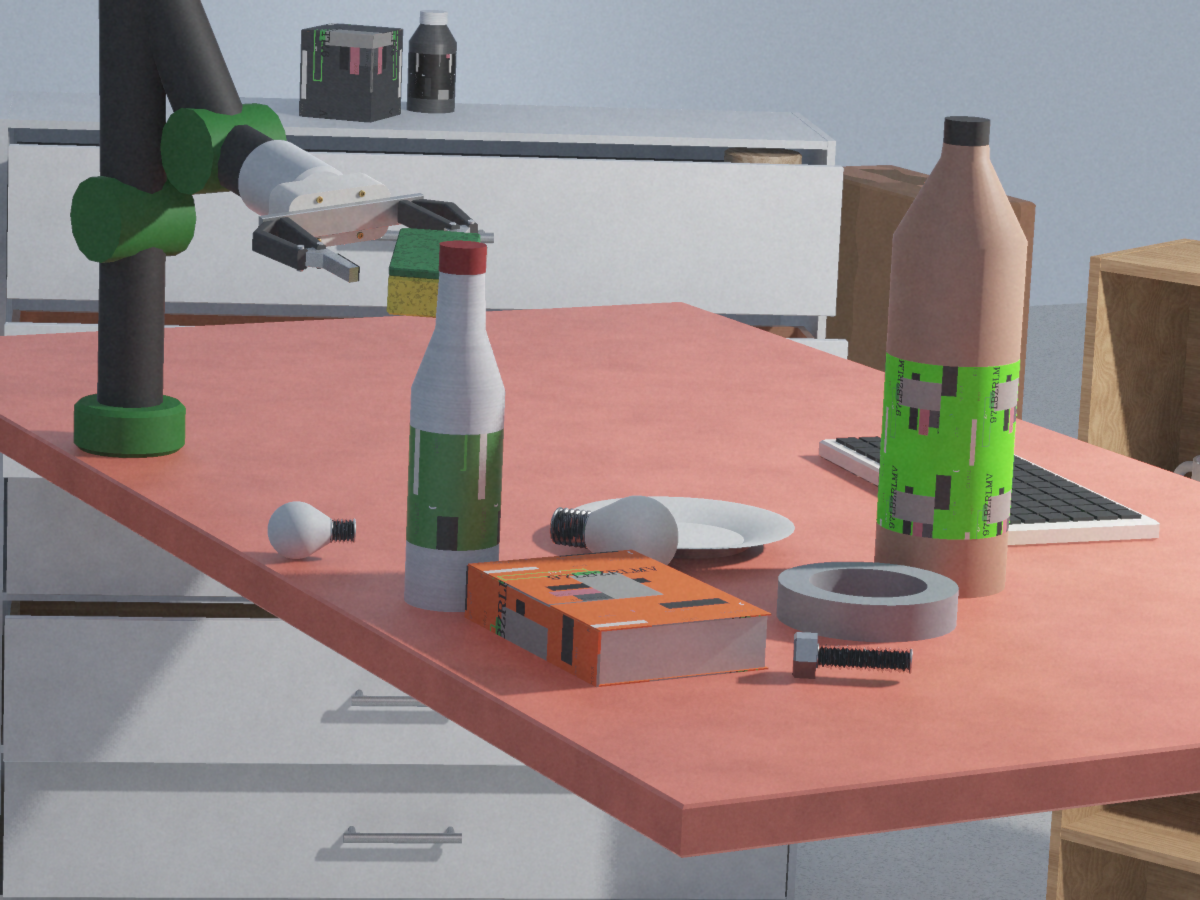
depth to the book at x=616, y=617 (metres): 2.36
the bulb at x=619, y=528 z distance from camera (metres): 2.58
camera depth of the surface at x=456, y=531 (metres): 2.49
